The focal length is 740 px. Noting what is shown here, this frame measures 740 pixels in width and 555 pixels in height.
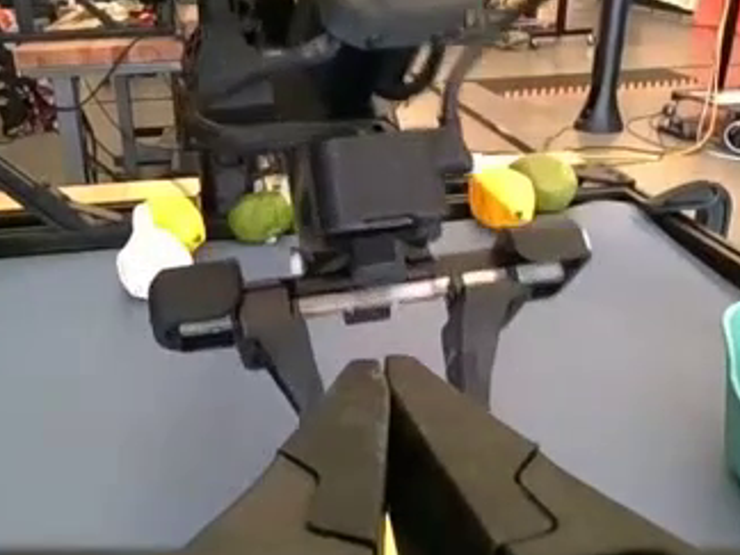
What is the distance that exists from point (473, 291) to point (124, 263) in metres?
0.317

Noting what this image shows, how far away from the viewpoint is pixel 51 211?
62.2 centimetres

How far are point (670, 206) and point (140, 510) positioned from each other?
518mm

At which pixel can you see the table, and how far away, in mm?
(94, 400), 424 mm

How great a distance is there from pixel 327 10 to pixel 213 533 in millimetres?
239

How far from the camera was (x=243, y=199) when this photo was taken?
626 millimetres

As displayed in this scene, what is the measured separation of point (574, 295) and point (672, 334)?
0.240 feet

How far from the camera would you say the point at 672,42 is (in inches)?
197.74

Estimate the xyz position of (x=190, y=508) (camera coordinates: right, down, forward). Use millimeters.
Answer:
(-87, 111, 349)

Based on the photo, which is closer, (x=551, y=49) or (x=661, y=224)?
(x=661, y=224)

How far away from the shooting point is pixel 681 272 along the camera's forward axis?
0.583 metres

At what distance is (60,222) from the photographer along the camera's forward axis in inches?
24.60

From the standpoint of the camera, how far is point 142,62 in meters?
1.830

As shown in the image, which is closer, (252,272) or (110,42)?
(252,272)

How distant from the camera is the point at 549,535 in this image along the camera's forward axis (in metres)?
0.060

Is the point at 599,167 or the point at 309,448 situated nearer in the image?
the point at 309,448

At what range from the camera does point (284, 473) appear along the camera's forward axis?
7.0 cm

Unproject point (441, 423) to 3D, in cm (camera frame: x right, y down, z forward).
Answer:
(0.8, 1.6, 8.2)
